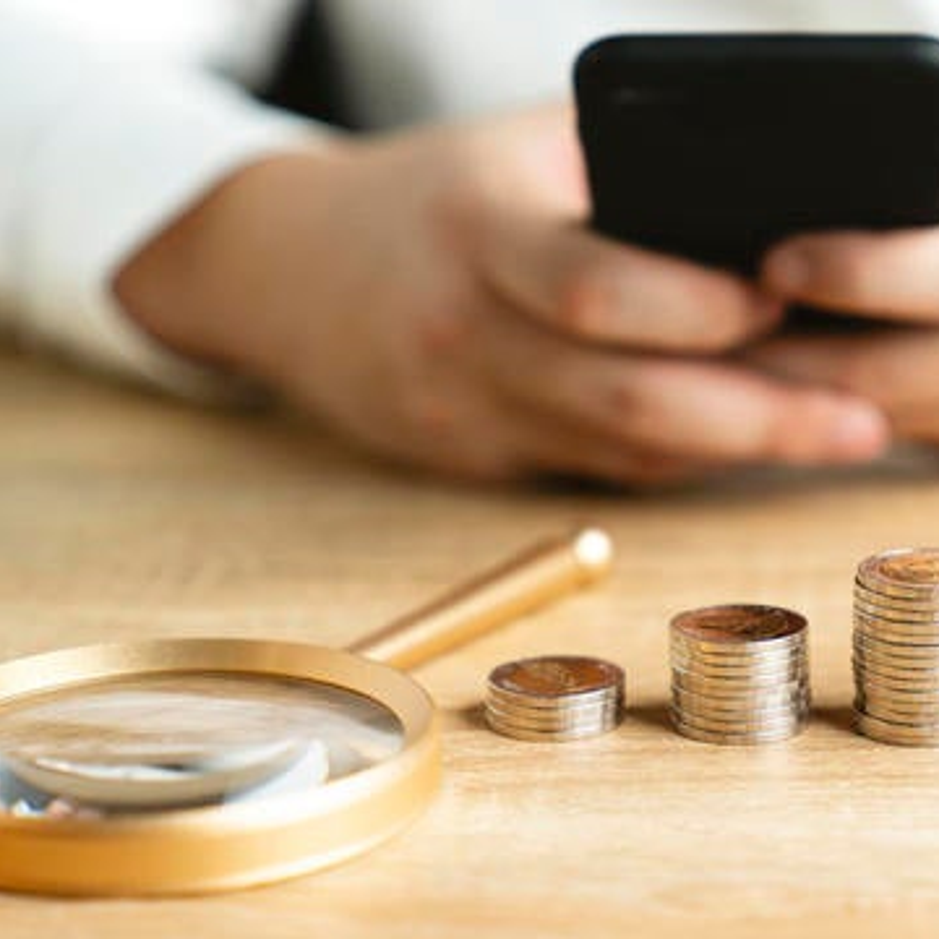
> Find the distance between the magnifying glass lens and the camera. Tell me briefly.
Around 55.2 cm.
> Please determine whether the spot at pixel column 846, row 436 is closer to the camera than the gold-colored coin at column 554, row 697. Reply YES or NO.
NO
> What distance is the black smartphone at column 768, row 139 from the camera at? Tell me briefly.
It's 66.7 cm away.
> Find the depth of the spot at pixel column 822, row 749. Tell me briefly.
Depth: 59.7 cm.
